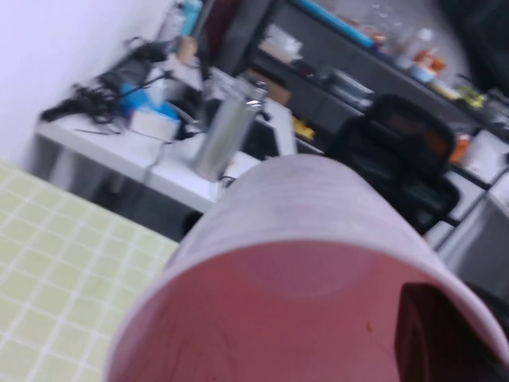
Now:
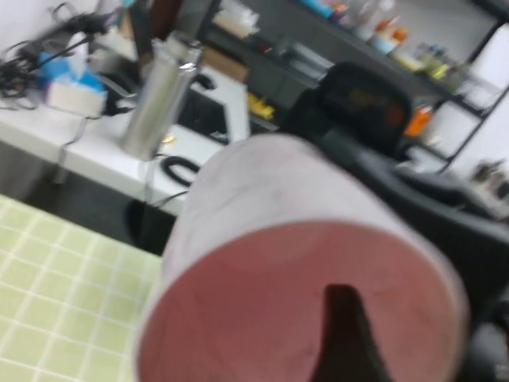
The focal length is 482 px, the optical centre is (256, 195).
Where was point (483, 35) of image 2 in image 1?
out of view
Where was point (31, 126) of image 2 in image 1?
[121, 149]
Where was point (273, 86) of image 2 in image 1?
[312, 109]
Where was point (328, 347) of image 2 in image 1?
on the gripper
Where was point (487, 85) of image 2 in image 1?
out of view
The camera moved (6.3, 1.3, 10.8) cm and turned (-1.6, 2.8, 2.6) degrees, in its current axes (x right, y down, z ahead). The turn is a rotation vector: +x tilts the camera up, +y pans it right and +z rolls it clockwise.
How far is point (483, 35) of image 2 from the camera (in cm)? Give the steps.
Match in image 1: out of view, so can't triangulate
Depth by eye ≈ 234.3 cm
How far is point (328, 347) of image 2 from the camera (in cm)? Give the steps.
Match in image 1: it moves with the camera, so can't triangulate
Depth by eye ≈ 8.8 cm
